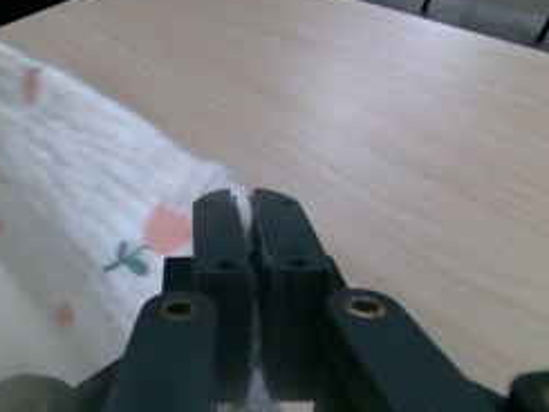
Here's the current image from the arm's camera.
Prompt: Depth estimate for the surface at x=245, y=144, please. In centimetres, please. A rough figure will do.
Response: 35

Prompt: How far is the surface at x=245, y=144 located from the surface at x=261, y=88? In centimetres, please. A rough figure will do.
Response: 7

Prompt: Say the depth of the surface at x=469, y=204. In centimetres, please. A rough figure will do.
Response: 31

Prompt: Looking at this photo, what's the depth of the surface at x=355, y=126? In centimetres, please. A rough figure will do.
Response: 36

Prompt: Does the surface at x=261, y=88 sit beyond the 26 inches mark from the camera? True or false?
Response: False

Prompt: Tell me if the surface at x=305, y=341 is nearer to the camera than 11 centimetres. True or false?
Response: True

